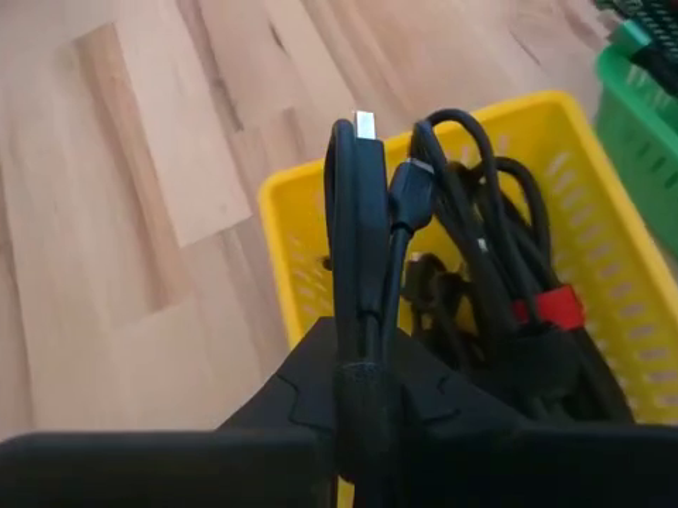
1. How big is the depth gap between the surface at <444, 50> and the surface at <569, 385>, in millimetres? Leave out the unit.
106
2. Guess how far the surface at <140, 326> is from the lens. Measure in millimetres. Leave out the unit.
217
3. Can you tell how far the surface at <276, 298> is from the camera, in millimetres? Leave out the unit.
212
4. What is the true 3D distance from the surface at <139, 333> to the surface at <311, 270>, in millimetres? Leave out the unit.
101
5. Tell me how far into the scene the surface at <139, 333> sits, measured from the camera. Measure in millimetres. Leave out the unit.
215
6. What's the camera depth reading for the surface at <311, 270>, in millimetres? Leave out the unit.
173
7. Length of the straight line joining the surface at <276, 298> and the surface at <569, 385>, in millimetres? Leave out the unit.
123
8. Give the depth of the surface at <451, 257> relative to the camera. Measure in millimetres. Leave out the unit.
197
